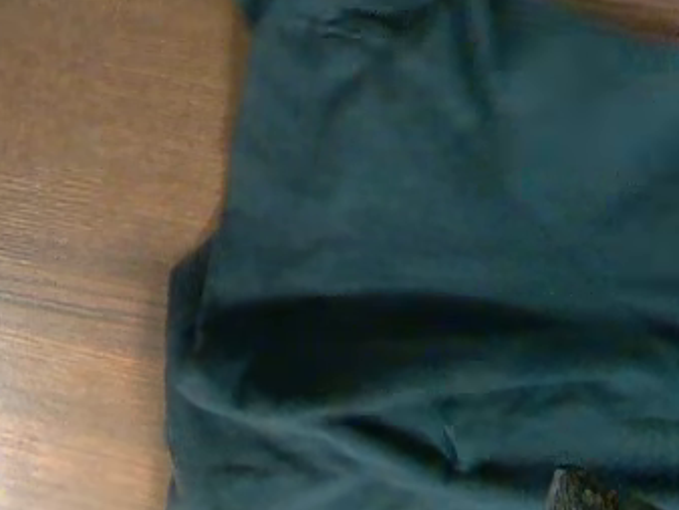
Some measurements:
Operator: What's the 3D distance the spot at pixel (440, 248) to the spot at pixel (301, 166)?
Robot: 0.074 m
Operator: I want to know how far the spot at pixel (301, 166) is from the camera.
Robot: 0.301 m
Operator: How far do you reckon the spot at pixel (619, 341) is from the spot at pixel (414, 261)?
Robot: 0.101 m
Operator: How far from the spot at pixel (23, 33) is the spot at pixel (569, 192)?
Robot: 0.257 m
Operator: Estimate the camera's range to the spot at pixel (23, 33).
Robot: 0.282 m
Operator: please estimate depth for the spot at pixel (569, 192)
Robot: 0.312 m
